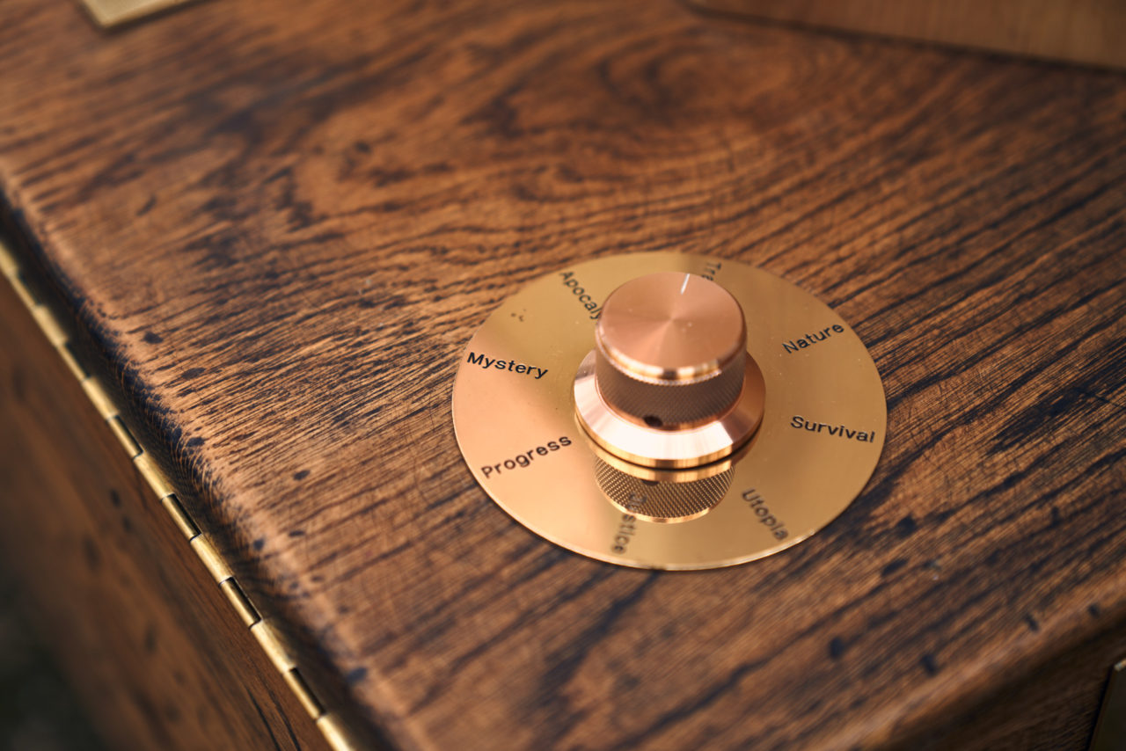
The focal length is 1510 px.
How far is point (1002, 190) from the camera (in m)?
0.31
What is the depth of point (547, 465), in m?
0.26
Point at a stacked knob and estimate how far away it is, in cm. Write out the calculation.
Position in the image: (669, 373)
Opposite edges: (664, 465), (676, 272)
Span in pixels = √((676 − 664)² + (465 − 272)²) = 193 px
Real span ≈ 3.3 cm
Distance from the camera = focal length × real span / span in pixels = 1510 × 3.3 / 193 = 25.8 cm
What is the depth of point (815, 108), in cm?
34.1
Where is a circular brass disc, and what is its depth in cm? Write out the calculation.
Position in the image: (756, 483)
Opposite edges: (453, 409), (881, 433)
Span in pixels = √((881 − 453)² + (433 − 409)²) = 429 px
Real span ≈ 7.6 cm
Distance from the camera = focal length × real span / span in pixels = 1510 × 7.6 / 429 = 26.8 cm
